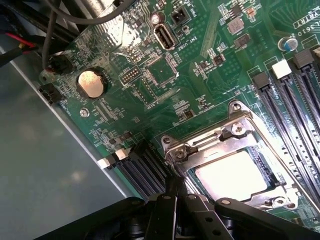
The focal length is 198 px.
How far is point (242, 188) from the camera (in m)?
0.149
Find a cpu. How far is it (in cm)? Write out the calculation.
Position in the image: (230, 175)
Opposite edges: (207, 189), (258, 169)
Apparent size = √((258 − 207)² + (189 − 169)²) = 55 px
Actual size ≈ 4.2 cm
Distance = focal length × actual size / apparent size = 198 × 4.2 / 55 = 15.1 cm
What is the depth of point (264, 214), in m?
0.087
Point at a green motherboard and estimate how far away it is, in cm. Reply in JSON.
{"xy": [150, 75], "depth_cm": 13.6}
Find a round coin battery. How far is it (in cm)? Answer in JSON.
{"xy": [91, 84], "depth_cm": 14.3}
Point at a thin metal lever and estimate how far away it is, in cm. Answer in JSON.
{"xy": [175, 168], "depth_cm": 15.9}
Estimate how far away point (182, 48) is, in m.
0.123
